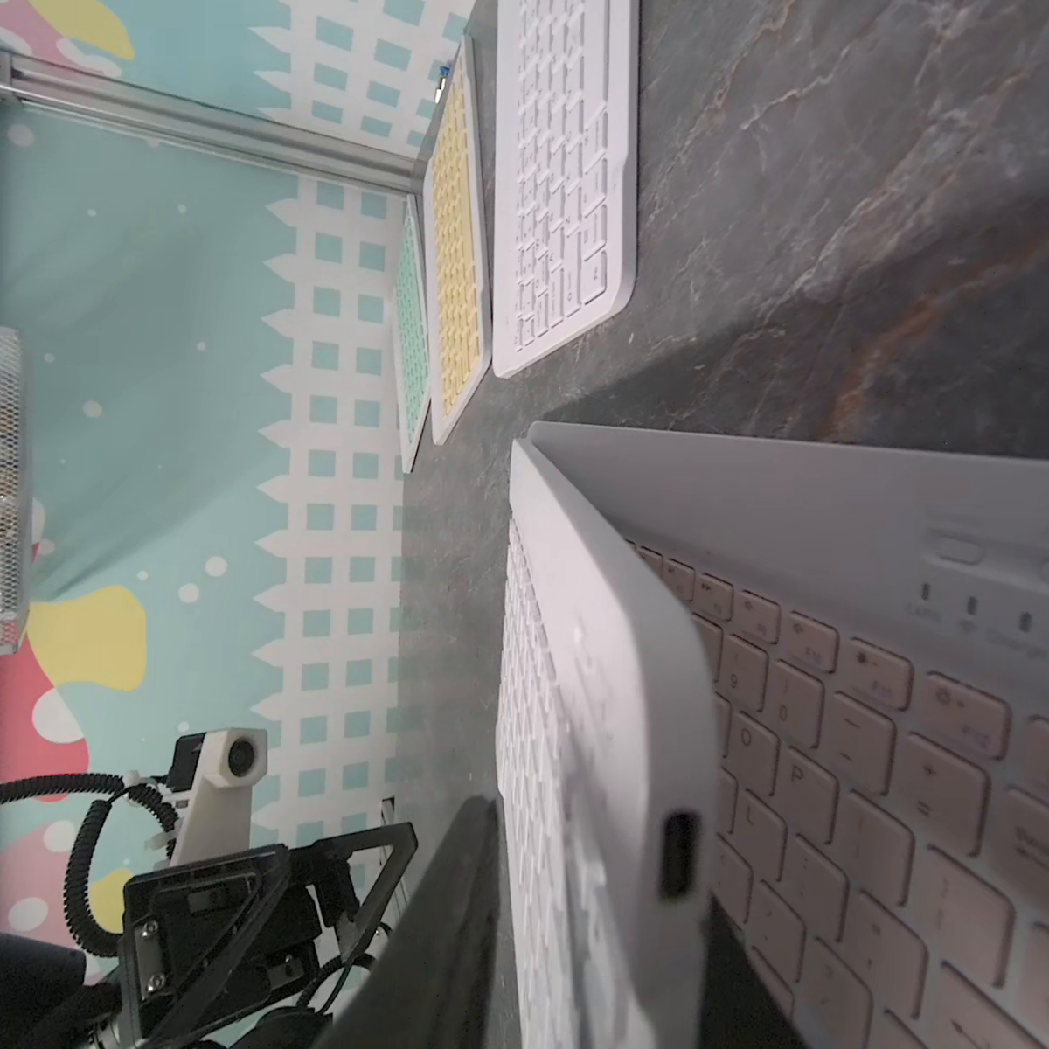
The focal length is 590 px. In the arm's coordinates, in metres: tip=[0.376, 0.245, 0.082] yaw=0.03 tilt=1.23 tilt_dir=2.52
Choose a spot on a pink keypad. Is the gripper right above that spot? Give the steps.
Pink keypad: at (919, 771)
Going straight down, the gripper lands at: (861, 793)
Gap right in the picture ≈ 0.013 m
Gap up in the picture ≈ 0.007 m
Picture right, in the arm's axes = (cos(yaw), sin(yaw)) = (cos(0.03), sin(0.03)) = (1.000, 0.030)
Picture up, in the arm's axes = (-sin(yaw), cos(yaw)) = (-0.030, 1.000)
Move = gap right × picture right + gap up × picture up = 0.013 × (1.000, 0.030) + 0.007 × (-0.030, 1.000) = (0.013, 0.007) m
New position = tip + move = (0.376, 0.245) + (0.013, 0.007) = (0.389, 0.252) m
Length of the move = √(0.013² + 0.007²) = 0.015 m
Lined up (within 0.02 m)? 0.015 < 0.02, so yes
